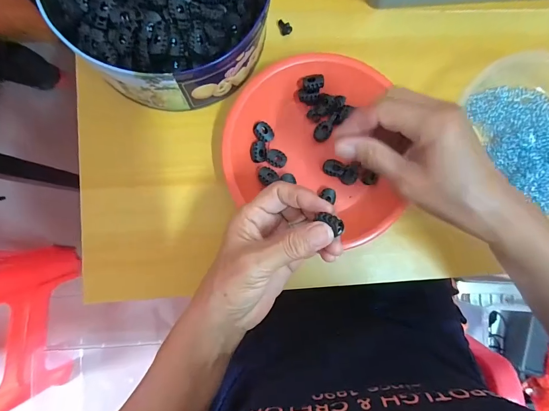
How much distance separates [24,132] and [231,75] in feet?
2.650

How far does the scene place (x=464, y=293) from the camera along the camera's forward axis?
682 mm

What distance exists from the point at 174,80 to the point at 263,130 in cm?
9.9

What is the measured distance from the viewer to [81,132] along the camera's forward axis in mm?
325

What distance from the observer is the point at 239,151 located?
12.59 inches

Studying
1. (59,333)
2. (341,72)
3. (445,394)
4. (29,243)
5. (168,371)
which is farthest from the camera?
(29,243)

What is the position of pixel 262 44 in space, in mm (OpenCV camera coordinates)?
(-13, -176, 343)

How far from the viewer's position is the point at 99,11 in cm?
27.9

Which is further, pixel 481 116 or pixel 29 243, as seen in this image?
pixel 29 243

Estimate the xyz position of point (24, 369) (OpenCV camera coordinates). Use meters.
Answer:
(-0.530, 0.349, 0.669)

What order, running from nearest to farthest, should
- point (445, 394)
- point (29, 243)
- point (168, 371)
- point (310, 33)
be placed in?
point (445, 394), point (168, 371), point (310, 33), point (29, 243)

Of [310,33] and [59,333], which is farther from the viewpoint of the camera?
[59,333]

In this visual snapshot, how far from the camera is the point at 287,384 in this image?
0.313 m

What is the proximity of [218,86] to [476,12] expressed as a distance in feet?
1.027

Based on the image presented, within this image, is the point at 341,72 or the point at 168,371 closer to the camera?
the point at 168,371

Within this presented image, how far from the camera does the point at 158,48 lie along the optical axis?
26.9 centimetres

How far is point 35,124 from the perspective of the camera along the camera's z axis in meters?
0.842

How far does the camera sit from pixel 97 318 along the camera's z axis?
0.877m

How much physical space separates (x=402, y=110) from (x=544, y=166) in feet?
0.754

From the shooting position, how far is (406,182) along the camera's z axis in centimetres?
22.9

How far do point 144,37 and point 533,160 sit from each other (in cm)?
40.7

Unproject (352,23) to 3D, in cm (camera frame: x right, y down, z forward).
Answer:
(9.0, -21.2, 36.7)
